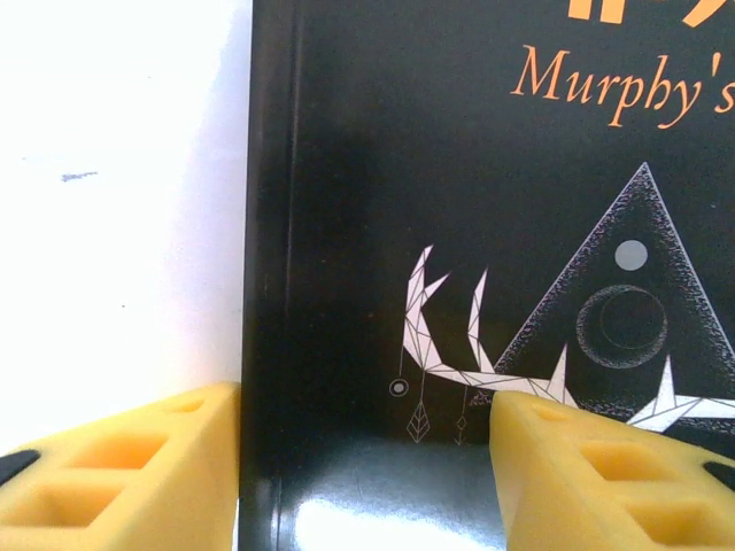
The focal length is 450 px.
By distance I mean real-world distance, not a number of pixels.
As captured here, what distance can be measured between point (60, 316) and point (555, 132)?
0.10 m

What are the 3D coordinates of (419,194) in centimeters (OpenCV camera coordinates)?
(1.0, -1.4, 7.9)

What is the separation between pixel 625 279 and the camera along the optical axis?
0.08 m

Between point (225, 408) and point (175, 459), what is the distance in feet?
0.06

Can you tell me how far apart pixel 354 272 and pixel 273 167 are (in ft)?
0.07

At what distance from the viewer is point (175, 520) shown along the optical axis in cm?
6.2

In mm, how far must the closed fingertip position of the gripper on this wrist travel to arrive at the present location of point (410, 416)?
12

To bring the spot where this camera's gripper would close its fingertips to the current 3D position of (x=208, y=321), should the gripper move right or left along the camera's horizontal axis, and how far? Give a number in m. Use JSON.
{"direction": "left", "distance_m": 0.032}

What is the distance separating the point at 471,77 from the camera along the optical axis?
2.98 inches

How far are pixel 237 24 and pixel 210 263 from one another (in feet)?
0.14

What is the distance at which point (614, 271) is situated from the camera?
83mm

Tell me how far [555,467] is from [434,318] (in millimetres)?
31

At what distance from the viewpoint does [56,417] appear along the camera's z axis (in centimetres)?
8.7

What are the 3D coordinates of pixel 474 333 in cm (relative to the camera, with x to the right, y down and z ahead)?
(2.1, 1.1, 8.4)

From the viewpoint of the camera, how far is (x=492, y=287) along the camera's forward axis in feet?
0.27

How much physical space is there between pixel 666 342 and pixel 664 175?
32 mm

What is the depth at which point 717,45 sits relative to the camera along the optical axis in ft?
0.25

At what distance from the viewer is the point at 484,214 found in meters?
0.08

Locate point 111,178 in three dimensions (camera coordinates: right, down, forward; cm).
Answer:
(-4.6, -1.8, 8.1)

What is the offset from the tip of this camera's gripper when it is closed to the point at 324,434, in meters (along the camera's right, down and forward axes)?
(-0.009, 0.001, -0.009)

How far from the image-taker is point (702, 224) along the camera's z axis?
8.2 cm
